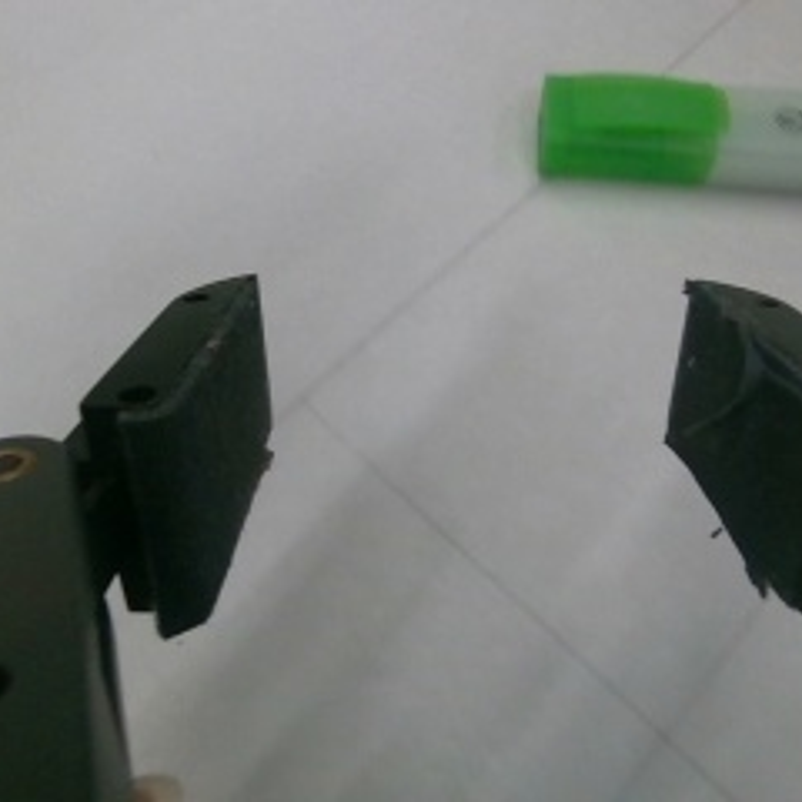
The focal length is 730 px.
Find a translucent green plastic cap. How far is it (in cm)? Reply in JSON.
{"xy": [629, 125], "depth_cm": 16.0}
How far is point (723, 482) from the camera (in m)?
0.102
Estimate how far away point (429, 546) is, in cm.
13.8
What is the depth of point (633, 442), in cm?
14.6
